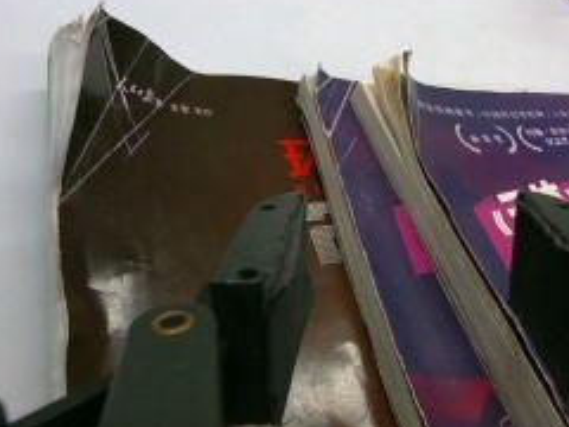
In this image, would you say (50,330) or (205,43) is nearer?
(50,330)

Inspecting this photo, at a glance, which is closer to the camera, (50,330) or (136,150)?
(50,330)

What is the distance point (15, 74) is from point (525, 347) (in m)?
0.17

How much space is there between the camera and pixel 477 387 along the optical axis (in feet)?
0.42

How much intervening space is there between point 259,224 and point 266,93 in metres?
0.11

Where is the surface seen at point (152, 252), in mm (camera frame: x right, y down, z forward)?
(-32, 10, 137)

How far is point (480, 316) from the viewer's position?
0.13m

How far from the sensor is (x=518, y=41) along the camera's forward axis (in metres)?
0.28

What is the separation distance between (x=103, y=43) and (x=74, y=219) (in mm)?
51

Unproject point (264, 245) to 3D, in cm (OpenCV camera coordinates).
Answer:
(-0.3, 0.5, 8.2)

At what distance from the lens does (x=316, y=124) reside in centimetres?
17.4

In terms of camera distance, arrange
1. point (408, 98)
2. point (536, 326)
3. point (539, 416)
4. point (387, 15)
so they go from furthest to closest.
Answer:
point (387, 15) > point (408, 98) > point (539, 416) > point (536, 326)

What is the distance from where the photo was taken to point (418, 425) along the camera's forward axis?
0.389ft

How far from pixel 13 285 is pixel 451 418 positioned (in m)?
0.11

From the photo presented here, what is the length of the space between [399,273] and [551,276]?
0.07 meters

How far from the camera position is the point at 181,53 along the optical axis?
0.20 m

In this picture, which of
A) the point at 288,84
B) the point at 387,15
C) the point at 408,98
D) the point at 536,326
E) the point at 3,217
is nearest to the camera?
the point at 536,326

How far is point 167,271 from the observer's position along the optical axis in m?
0.14

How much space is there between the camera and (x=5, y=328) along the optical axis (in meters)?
0.13

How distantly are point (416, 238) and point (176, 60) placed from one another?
97 millimetres

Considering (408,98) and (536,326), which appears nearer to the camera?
(536,326)

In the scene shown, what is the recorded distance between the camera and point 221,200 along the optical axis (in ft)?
0.51

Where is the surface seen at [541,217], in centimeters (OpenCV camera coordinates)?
(4.5, 0.1, 8.5)
